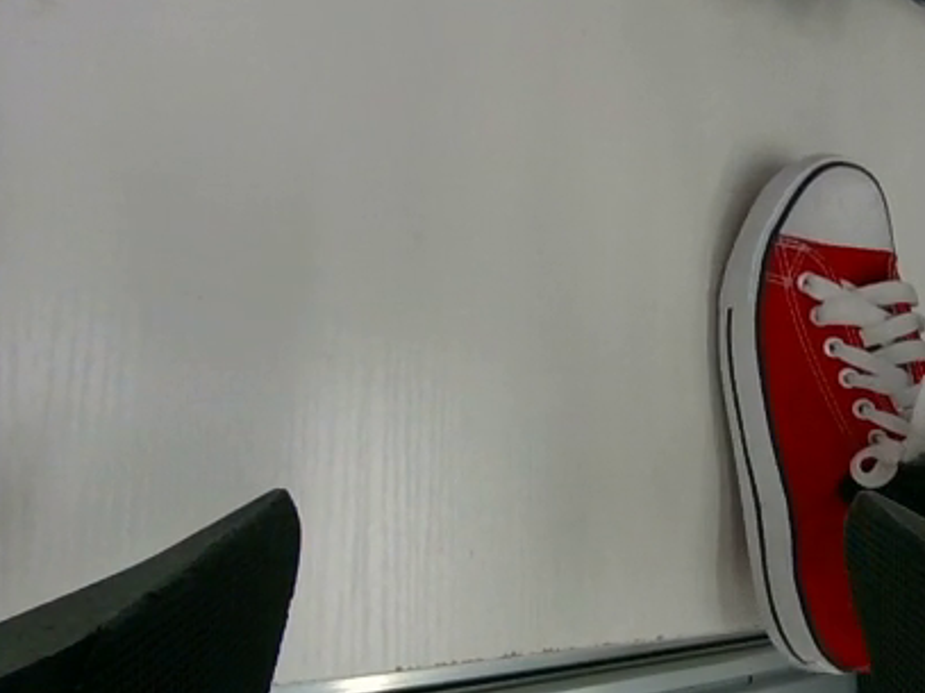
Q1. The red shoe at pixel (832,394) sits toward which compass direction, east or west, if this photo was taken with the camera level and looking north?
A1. East

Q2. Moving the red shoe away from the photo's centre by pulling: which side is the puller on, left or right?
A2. Right

